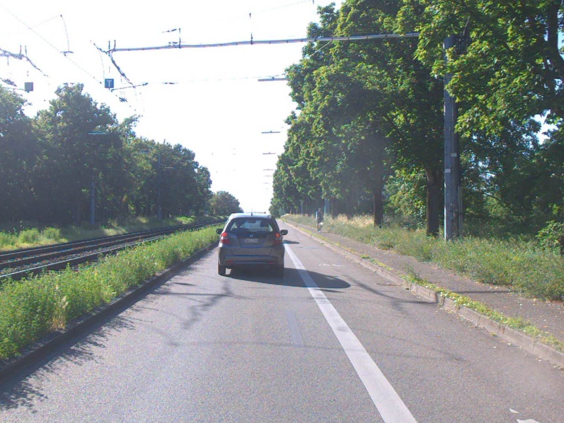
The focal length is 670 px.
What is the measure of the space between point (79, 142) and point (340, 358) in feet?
201

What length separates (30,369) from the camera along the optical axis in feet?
21.0

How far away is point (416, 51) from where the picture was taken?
15.4 meters

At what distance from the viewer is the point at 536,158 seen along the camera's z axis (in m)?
31.2

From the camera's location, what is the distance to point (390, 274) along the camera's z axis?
1727 centimetres

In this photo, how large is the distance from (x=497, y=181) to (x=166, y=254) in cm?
2443

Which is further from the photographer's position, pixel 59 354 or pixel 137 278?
pixel 137 278

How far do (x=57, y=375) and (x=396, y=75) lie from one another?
816 inches

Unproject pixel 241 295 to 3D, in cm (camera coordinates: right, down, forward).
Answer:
(-77, 152, 1276)

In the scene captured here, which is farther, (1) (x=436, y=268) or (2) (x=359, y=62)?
(2) (x=359, y=62)

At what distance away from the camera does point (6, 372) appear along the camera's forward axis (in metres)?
5.89

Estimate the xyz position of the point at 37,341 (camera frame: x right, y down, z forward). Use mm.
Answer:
(-2651, 1346, 7153)

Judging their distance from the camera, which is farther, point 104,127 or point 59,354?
point 104,127

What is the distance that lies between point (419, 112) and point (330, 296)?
13888mm

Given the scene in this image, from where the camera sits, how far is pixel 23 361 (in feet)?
20.6

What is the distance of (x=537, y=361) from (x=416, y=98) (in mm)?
19093

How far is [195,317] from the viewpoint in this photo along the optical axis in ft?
32.6

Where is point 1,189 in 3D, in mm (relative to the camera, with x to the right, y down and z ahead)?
(-23027, -1738, 53807)

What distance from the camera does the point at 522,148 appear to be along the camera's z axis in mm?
36680

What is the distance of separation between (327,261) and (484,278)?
8.06m

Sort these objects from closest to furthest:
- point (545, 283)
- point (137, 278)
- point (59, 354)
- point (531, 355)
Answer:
1. point (59, 354)
2. point (531, 355)
3. point (545, 283)
4. point (137, 278)

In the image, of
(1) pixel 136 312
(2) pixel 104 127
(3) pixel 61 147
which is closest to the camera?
(1) pixel 136 312

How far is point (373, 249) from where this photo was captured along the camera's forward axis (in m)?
26.1
